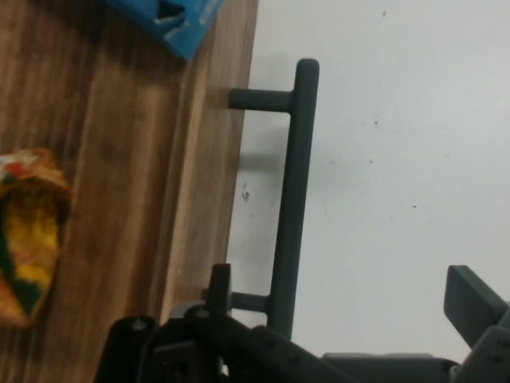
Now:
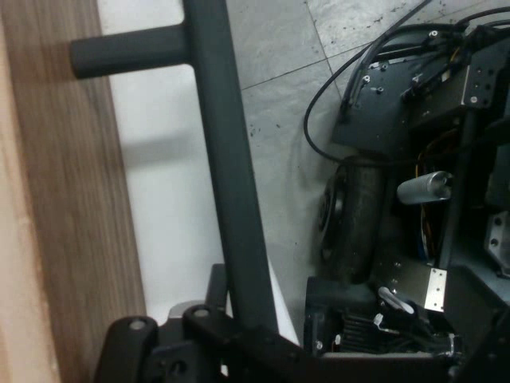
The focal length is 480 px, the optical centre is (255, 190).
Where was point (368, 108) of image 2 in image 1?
out of view
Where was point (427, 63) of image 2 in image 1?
out of view
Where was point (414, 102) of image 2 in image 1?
out of view
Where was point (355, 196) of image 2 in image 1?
out of view
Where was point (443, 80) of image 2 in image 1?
out of view
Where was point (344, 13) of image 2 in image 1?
out of view
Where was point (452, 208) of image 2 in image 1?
out of view
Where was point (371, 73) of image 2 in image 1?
out of view
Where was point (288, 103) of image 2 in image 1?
out of view
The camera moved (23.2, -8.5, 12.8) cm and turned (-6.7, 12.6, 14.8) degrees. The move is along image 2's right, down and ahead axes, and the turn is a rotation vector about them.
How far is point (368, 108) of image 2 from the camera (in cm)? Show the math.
In image 1: out of view, so can't triangulate
Depth by eye ~ 66.2 cm
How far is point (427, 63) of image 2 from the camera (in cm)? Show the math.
In image 1: out of view, so can't triangulate
Depth by eye ~ 65.1 cm
